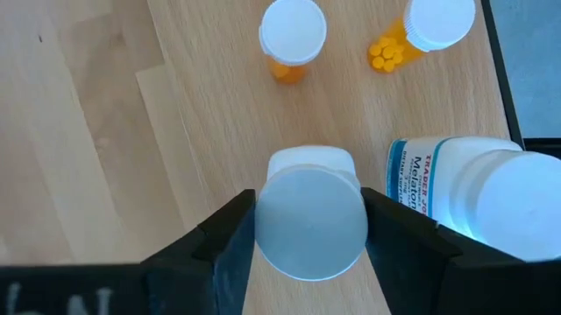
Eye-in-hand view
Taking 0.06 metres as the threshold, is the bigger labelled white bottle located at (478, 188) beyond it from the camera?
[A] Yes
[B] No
[A] Yes
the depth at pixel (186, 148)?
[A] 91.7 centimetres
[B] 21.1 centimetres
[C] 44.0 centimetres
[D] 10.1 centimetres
[B] 21.1 centimetres
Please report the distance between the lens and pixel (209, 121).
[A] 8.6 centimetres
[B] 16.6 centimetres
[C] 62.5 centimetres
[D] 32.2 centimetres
[B] 16.6 centimetres
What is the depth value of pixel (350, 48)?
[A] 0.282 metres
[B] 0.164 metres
[B] 0.164 metres
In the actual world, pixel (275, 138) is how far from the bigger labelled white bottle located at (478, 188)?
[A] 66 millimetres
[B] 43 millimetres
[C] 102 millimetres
[C] 102 millimetres
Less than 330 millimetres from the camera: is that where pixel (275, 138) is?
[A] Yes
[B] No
[A] Yes
